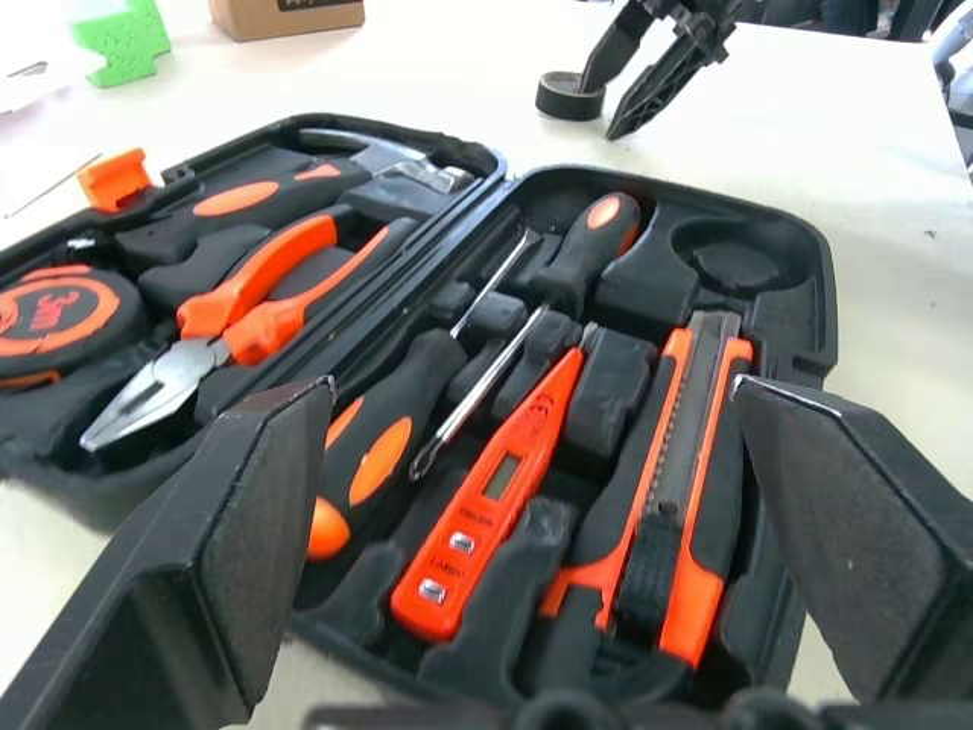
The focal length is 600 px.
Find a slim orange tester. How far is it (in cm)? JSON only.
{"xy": [487, 501], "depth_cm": 16.2}
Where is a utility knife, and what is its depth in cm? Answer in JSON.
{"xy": [686, 470], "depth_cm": 17.1}
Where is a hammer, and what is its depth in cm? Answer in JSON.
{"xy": [388, 151], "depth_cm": 31.8}
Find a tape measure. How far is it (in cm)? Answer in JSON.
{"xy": [53, 311], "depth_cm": 21.3}
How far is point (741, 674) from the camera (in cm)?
12.9
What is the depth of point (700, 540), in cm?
15.3
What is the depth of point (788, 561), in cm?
8.6
